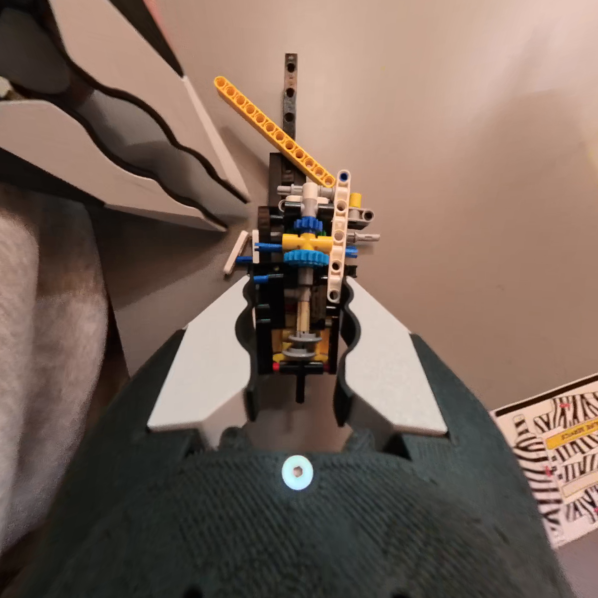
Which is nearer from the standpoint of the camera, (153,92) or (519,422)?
(153,92)

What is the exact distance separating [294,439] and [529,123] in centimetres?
29.0

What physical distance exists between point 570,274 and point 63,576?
0.948 feet

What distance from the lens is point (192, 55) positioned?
173 millimetres

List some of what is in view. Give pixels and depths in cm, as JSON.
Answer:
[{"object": "Lego Technic assembly", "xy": [301, 258], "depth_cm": 11.4}, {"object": "long yellow beam", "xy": [275, 129], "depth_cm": 15.0}, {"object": "zebra-striped sticker sheet", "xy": [563, 453], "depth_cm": 18.3}]

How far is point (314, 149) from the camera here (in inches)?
7.01

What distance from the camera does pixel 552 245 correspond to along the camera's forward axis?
0.188 m

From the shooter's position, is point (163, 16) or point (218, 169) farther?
point (163, 16)

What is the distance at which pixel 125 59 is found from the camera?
99 mm

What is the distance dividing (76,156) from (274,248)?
0.092 m

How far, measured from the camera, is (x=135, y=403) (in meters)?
0.067

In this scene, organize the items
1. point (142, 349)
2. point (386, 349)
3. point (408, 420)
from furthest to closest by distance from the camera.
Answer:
point (142, 349) > point (386, 349) > point (408, 420)

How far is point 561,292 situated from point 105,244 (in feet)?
1.070

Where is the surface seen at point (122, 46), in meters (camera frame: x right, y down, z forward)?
(-0.068, -0.097, 0.097)

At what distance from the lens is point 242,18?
6.94 inches

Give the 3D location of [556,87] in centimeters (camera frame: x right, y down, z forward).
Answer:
(19.7, -16.2, 19.2)

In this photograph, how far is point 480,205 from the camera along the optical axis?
0.608 feet

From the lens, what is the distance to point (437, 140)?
18.4 cm
